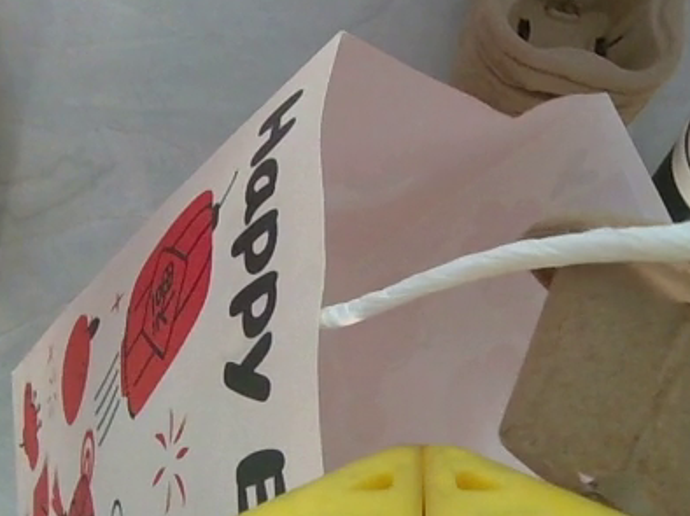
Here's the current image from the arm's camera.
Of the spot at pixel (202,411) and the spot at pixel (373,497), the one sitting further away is the spot at pixel (202,411).
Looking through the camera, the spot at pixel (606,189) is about 20 cm away.
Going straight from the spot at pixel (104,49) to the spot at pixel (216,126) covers 10 cm.
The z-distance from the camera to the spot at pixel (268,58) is 48 cm.
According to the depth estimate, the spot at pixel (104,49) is 48 cm from the camera.
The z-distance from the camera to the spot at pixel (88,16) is 48 cm.
